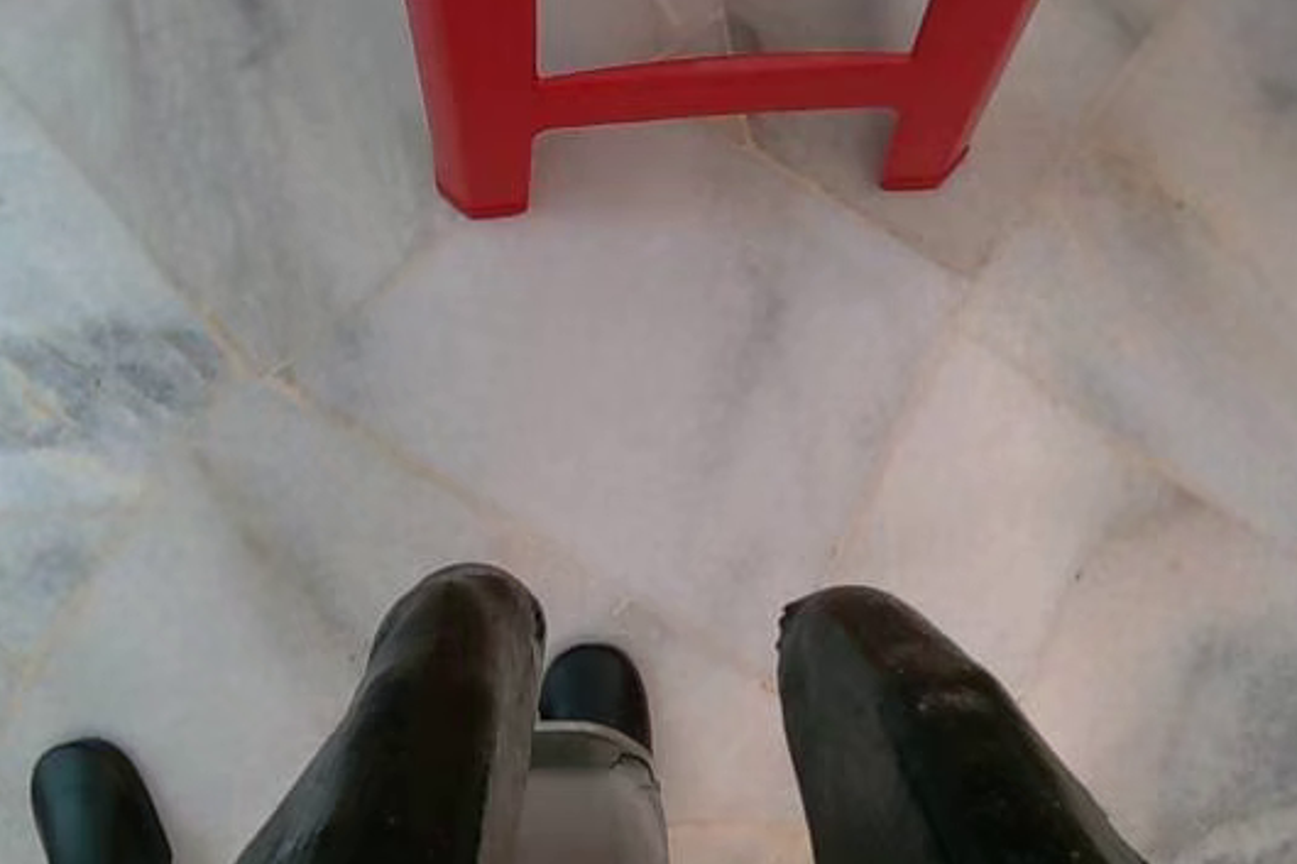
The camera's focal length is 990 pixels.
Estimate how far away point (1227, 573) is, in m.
0.65
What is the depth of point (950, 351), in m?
0.65
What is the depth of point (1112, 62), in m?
0.65
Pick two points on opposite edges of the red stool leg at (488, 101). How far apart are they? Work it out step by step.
Real size ≈ 6.1 cm
Edges: (427, 103), (535, 100)
Size in the image = √((535 − 427)² + (103 − 100)²) = 108 px
